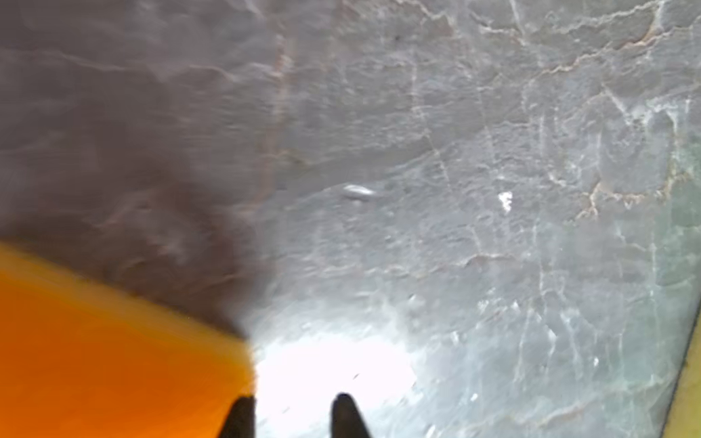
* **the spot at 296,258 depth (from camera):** 12.6cm.
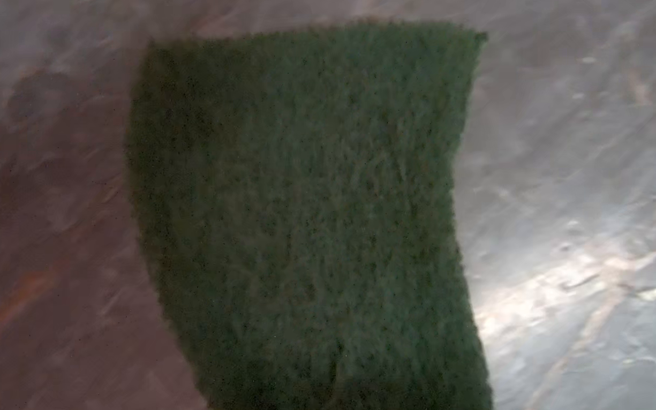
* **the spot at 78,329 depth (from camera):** 10.8cm.
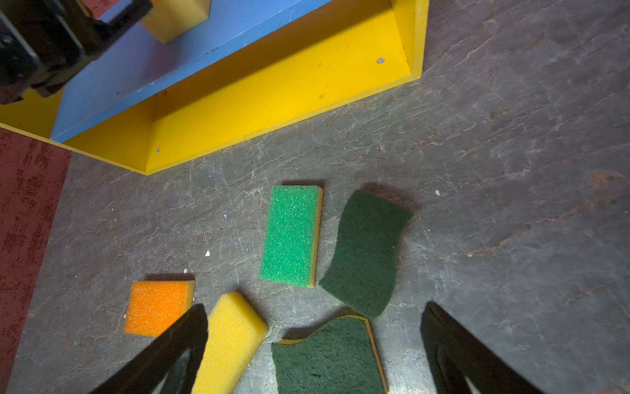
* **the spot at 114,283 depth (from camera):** 40.5cm.
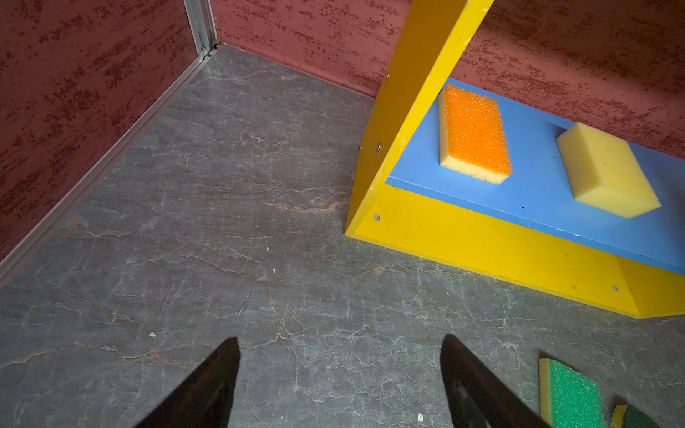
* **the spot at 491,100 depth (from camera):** 29.7cm.
